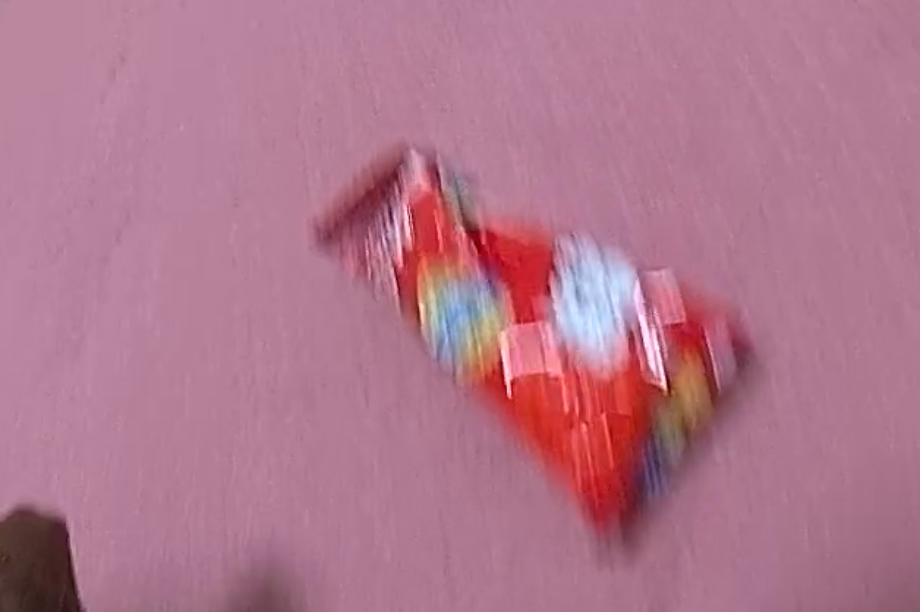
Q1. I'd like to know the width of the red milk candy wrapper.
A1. 41 millimetres

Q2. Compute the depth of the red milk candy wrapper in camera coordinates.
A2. 177 millimetres

